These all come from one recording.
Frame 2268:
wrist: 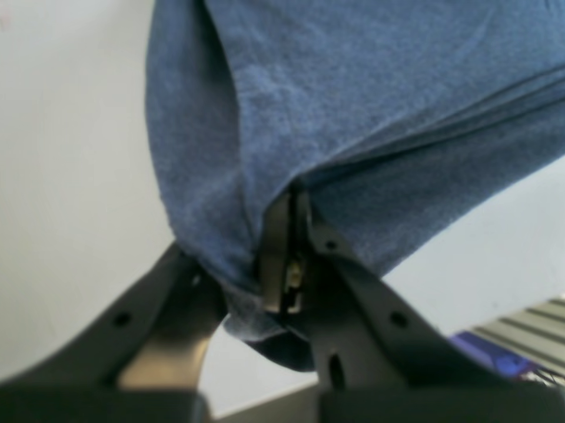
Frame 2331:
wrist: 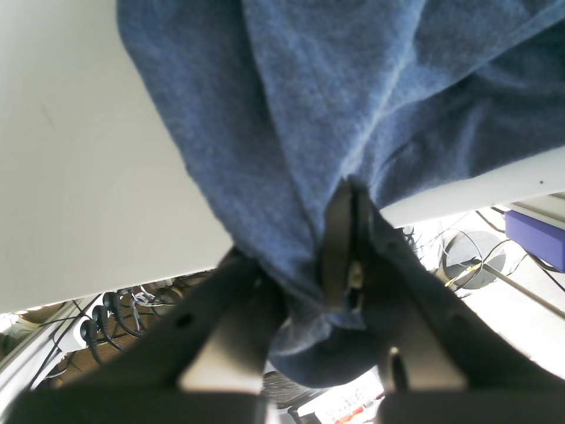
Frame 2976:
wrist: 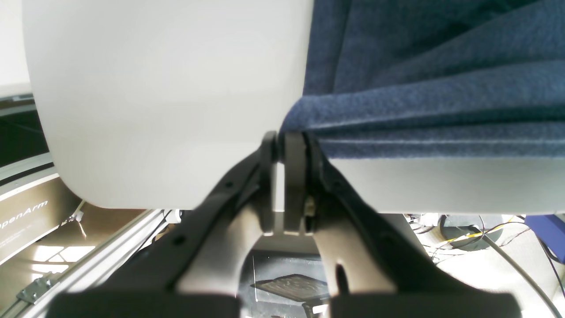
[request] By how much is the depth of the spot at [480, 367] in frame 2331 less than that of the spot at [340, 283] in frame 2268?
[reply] 3.0 cm
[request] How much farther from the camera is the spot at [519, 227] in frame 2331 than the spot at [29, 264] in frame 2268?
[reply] 19.0 cm
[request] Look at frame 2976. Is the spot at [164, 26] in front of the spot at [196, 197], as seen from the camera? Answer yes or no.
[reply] yes
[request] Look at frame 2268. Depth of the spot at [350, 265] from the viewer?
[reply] about 8.3 cm
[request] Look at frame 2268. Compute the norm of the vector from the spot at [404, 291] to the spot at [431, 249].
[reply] about 4.2 cm
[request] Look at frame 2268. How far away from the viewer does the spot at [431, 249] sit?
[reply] about 27.8 cm
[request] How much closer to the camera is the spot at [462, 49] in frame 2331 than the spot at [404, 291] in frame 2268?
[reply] 13.3 cm
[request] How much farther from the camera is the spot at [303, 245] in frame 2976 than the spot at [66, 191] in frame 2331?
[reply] 36.8 cm
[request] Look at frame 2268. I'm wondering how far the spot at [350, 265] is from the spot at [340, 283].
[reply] about 0.7 cm
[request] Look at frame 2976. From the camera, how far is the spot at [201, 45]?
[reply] about 18.5 cm
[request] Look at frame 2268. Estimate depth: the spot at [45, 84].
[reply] about 23.4 cm
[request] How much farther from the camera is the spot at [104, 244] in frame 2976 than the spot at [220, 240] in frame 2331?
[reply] 31.7 cm
